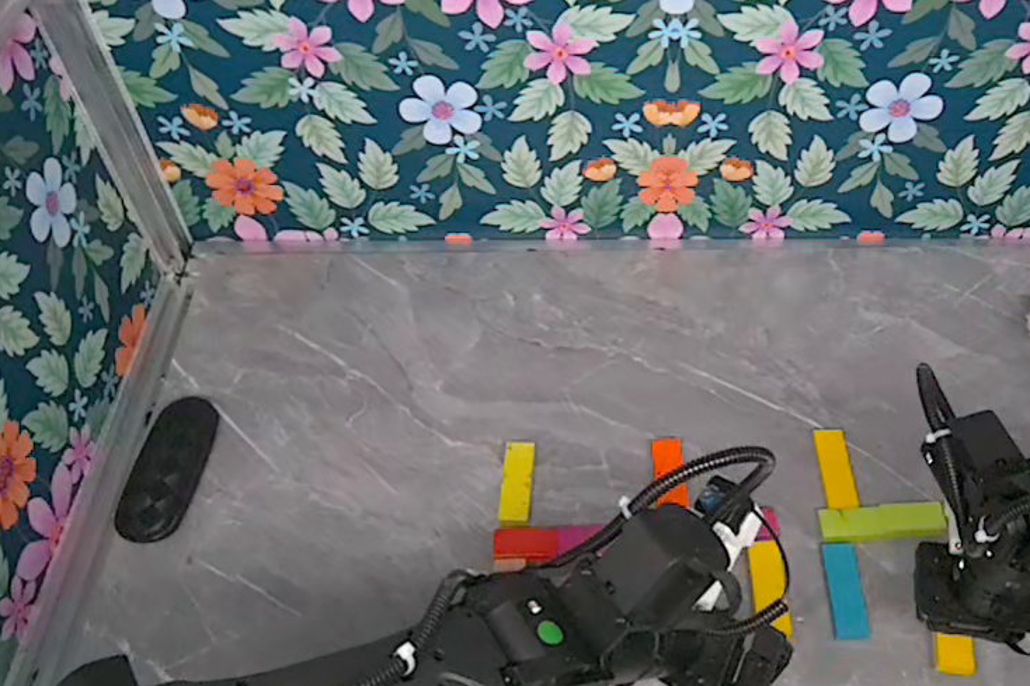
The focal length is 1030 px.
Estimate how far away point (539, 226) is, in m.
1.244
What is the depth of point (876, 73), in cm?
109.3
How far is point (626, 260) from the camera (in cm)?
122.2
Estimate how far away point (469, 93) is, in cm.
110.3
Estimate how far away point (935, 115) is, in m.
1.128
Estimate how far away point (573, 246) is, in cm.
126.6
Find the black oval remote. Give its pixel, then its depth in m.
(169, 472), 0.995 m
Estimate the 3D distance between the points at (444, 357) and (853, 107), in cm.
52.6
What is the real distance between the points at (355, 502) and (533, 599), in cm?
46.6
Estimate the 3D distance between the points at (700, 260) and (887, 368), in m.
0.255
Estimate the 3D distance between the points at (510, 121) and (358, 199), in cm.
21.9
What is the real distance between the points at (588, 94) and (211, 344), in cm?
50.2
